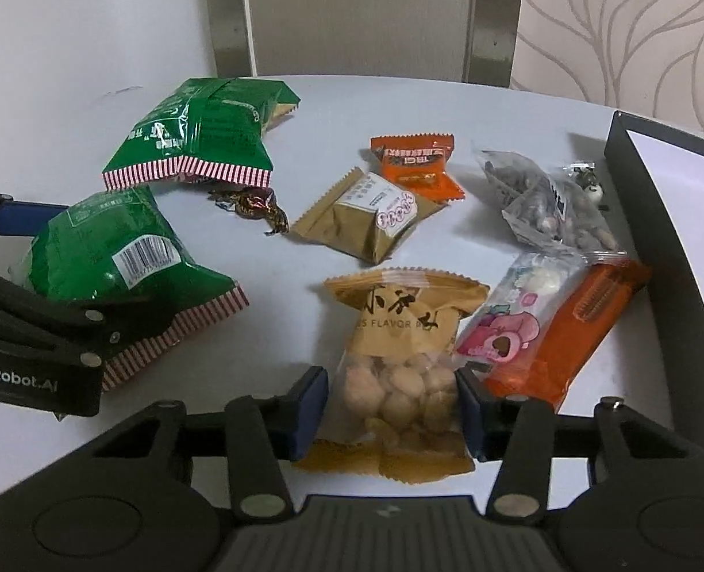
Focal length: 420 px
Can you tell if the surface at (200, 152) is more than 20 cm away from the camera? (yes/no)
Yes.
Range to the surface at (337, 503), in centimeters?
5.8
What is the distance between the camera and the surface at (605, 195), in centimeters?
26.7
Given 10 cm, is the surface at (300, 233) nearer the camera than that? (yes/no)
No.
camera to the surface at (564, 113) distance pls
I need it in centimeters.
36.1
